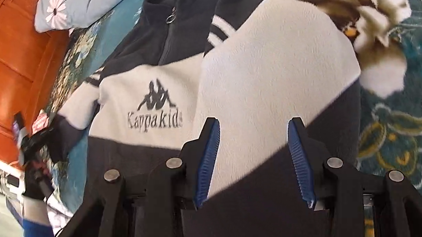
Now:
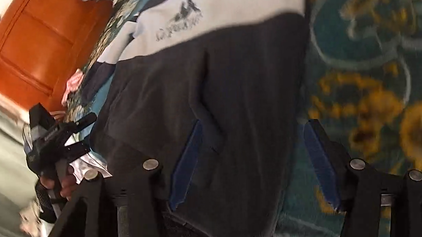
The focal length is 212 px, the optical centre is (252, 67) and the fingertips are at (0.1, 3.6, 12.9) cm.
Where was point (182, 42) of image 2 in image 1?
[162, 148]
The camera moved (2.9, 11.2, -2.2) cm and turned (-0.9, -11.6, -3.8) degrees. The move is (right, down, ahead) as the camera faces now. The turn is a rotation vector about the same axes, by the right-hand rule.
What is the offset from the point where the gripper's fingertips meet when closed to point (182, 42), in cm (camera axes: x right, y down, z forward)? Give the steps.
In image 1: (162, 148)
Lens distortion: too large to triangulate
Estimated depth ~ 24.5 cm
Right of the camera ~ -8.5 cm
Down from the camera ~ -3.0 cm
From the fingertips = (right, down, depth) - fingertips = (-8.5, -3.0, 24.5) - (0.1, 3.6, 12.9) = (-8.6, -6.6, 11.6) cm
If I closed now, would that point be between the fingertips? no
